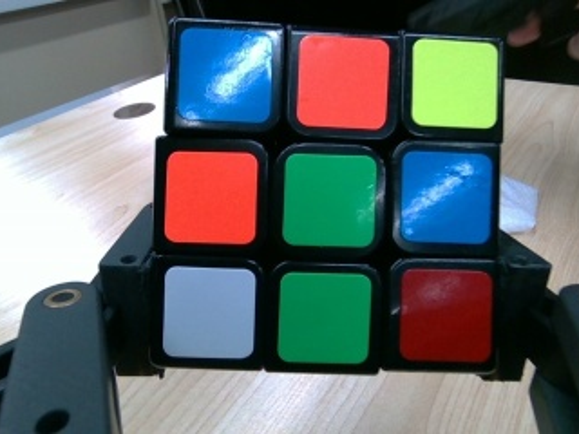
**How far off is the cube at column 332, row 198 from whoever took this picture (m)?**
0.073 metres

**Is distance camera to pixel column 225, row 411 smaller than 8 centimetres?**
no

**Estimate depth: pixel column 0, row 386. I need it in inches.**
2.4 inches

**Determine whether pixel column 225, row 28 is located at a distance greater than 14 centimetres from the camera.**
no

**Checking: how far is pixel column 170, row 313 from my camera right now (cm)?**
7.3 centimetres

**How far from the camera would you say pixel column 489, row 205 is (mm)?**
75 millimetres

